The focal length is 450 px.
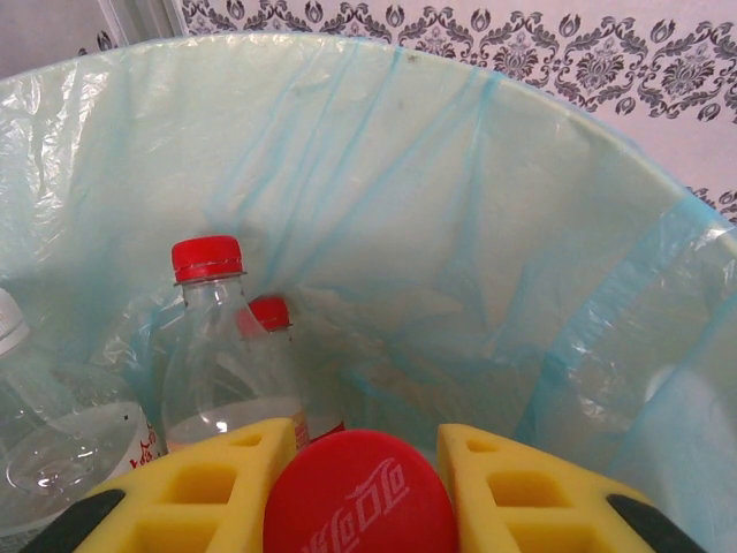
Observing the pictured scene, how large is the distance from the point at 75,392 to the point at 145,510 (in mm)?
173

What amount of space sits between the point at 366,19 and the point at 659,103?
0.748ft

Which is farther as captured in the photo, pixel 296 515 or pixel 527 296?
pixel 527 296

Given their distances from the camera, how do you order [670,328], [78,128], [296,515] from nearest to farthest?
[296,515] → [670,328] → [78,128]

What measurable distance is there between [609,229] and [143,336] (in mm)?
212

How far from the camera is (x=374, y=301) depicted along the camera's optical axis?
0.238 m

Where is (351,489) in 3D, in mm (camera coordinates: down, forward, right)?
(33, 71, -1)

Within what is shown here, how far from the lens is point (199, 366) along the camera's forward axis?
7.38 inches

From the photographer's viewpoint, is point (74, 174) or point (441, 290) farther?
point (441, 290)

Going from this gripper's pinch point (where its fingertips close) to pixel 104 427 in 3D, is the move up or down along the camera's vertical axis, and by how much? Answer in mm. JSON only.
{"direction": "down", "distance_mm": 29}

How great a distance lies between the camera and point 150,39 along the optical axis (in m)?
0.340

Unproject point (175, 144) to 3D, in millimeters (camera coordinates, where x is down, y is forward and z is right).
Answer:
(-55, 183, -75)

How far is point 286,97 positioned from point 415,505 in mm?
152

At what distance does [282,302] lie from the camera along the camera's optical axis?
23.2 cm

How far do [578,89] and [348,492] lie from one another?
14.30 inches

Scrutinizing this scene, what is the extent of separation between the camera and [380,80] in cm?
16.3

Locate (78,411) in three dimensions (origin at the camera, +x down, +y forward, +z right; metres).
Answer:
(0.058, 0.198, -0.124)

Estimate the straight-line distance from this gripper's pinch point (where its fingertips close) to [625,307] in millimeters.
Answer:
109

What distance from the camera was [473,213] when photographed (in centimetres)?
18.5

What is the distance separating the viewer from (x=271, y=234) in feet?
0.726

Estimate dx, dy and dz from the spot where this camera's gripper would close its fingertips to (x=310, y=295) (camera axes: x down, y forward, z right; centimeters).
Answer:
(-2.6, 15.5, -2.8)

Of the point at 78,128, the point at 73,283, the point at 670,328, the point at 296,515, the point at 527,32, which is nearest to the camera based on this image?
the point at 296,515

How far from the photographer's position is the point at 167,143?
181 mm

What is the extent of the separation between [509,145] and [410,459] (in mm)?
122

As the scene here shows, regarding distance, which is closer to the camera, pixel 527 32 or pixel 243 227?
pixel 243 227

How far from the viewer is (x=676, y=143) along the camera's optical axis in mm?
361

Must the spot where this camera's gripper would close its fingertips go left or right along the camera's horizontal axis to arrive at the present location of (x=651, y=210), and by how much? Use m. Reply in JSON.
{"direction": "right", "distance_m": 0.084}
